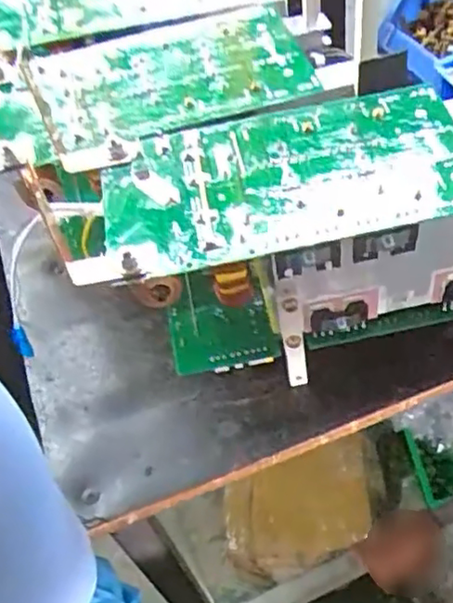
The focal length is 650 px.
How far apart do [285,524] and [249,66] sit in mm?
738

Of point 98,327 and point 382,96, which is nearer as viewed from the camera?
point 382,96

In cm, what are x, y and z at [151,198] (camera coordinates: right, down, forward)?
(-4.4, -6.0, 40.1)

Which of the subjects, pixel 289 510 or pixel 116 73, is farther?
pixel 289 510

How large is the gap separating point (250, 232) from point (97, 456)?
0.189 m

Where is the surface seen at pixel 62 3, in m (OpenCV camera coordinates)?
(-0.130, -0.238, 0.568)

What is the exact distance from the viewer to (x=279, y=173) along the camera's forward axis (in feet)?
1.315

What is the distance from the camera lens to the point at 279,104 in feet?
1.456

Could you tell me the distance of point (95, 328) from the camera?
0.516 metres

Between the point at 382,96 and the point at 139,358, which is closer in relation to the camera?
the point at 382,96

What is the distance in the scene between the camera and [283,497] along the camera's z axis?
3.247 ft

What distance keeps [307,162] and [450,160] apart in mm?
87

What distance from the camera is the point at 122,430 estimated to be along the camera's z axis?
17.79 inches

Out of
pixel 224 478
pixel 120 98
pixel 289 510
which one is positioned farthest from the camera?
pixel 289 510

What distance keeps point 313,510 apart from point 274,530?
2.92 inches

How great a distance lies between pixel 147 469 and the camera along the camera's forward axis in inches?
16.89

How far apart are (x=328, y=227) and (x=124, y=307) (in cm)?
21.6

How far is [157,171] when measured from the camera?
41.8cm

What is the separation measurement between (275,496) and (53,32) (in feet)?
2.351

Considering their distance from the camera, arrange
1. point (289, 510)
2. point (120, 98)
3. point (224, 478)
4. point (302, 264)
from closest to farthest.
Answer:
1. point (302, 264)
2. point (224, 478)
3. point (120, 98)
4. point (289, 510)

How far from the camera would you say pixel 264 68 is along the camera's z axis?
1.548 feet

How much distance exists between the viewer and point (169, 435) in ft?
1.456

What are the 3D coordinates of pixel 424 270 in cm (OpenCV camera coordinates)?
(12.6, -2.0, 40.5)
